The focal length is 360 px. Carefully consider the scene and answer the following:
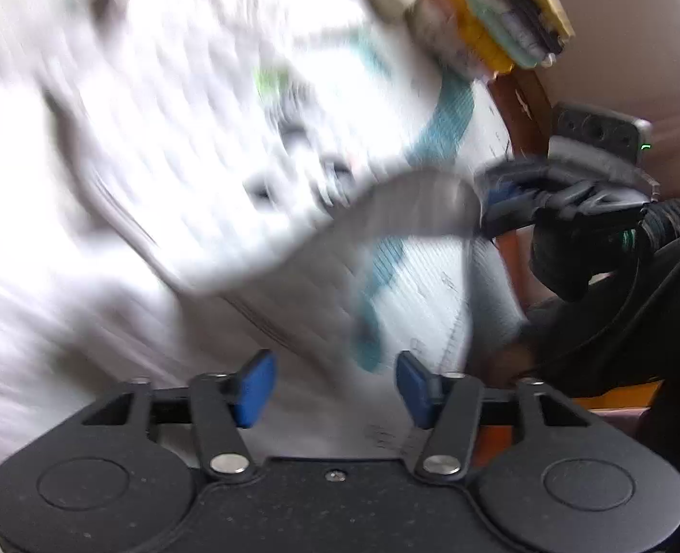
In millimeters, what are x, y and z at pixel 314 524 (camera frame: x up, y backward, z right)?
(-37, -45, -4)

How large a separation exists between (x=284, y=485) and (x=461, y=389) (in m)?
0.057

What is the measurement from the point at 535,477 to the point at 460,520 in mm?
17

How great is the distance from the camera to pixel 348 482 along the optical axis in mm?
55

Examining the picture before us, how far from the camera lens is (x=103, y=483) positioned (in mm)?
45

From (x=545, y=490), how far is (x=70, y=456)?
8.9 cm

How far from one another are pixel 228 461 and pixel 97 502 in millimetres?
27

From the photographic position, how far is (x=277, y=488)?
5.3 cm

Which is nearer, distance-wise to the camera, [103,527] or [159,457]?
[103,527]

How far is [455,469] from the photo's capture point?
0.189 feet

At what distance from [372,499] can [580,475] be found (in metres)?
0.040

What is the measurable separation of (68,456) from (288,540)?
1.84 inches

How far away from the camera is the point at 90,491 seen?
43 millimetres

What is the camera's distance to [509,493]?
0.157ft

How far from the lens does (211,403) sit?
0.083 metres

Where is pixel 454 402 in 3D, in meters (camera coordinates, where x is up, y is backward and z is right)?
(-0.032, -0.084, 0.029)

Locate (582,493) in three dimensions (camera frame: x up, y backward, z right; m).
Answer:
(-0.038, -0.044, 0.043)

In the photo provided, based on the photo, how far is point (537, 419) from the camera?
7.0 centimetres

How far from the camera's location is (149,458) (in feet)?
0.179
